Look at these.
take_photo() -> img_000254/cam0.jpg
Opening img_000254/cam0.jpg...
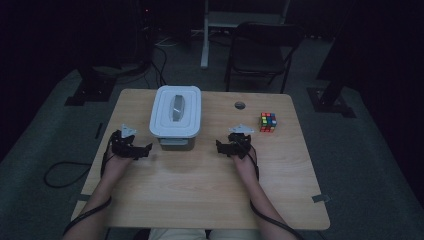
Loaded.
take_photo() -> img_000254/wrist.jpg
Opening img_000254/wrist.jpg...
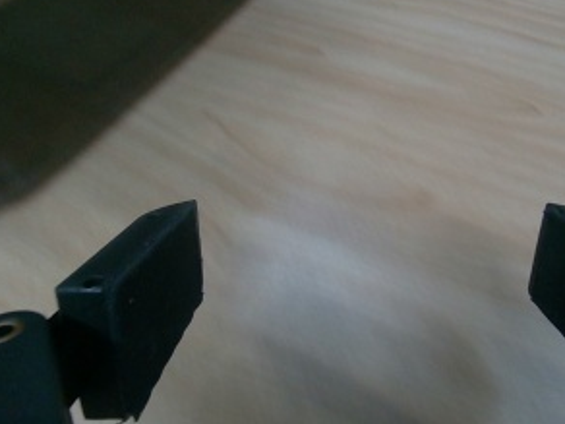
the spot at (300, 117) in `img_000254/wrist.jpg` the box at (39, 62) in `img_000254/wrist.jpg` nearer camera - The spot at (300, 117) in `img_000254/wrist.jpg`
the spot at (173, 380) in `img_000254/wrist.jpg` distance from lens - 12 centimetres
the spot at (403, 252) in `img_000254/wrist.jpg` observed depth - 13 centimetres
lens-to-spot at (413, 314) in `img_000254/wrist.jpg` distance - 12 centimetres
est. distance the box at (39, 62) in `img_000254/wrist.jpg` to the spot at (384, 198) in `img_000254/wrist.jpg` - 18 centimetres
